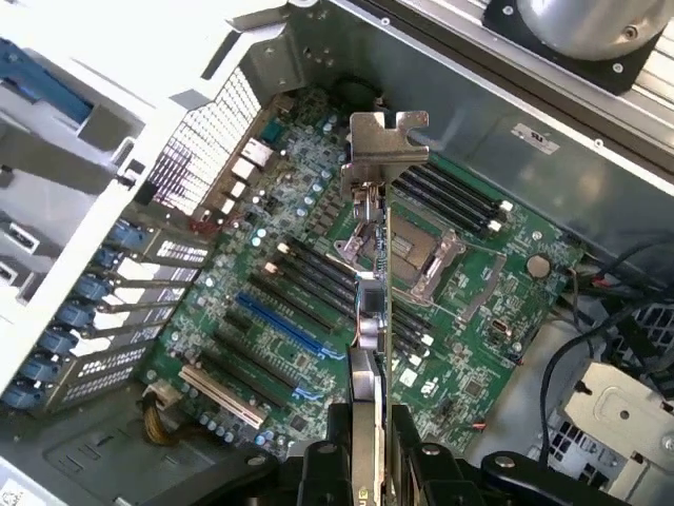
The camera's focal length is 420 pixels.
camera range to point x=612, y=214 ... 29 centimeters.
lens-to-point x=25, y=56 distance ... 30 centimeters.
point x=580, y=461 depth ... 31 centimeters.
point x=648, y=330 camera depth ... 33 centimeters.
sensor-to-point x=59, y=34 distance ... 44 centimeters.
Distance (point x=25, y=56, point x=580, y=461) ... 51 centimeters.
